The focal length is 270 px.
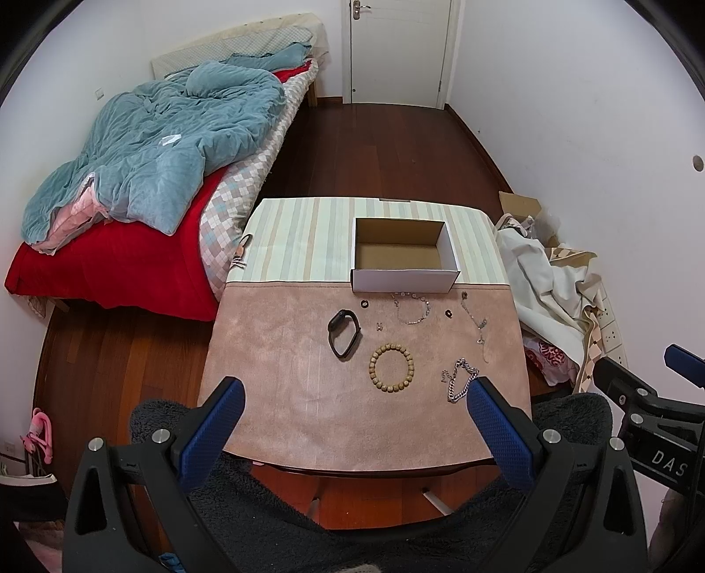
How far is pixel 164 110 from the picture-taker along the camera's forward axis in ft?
2.949

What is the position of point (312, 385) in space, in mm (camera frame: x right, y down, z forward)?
(-66, 135, 405)

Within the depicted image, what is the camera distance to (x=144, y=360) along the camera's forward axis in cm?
84.4

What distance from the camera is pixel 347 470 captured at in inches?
13.39

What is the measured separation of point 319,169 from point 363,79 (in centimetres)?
125.9

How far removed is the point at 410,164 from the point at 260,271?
1310mm

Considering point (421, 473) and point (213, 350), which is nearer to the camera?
point (421, 473)

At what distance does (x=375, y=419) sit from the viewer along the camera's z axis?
379 millimetres

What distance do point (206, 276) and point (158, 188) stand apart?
0.254 metres

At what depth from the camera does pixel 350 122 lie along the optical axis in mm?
1757

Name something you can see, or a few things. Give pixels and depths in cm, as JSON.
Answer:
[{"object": "empty box", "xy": [406, 282], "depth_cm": 46.0}, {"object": "counter", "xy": [282, 353], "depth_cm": 43.1}]

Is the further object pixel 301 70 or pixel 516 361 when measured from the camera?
pixel 301 70

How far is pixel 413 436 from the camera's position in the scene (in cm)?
36.6

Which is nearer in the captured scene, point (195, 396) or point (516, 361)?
point (516, 361)

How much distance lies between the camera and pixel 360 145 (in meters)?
1.560

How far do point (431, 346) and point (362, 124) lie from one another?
1923 mm

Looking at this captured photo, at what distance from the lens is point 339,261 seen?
0.524 meters

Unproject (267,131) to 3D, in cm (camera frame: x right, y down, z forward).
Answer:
(-30.1, -57.9, 76.8)
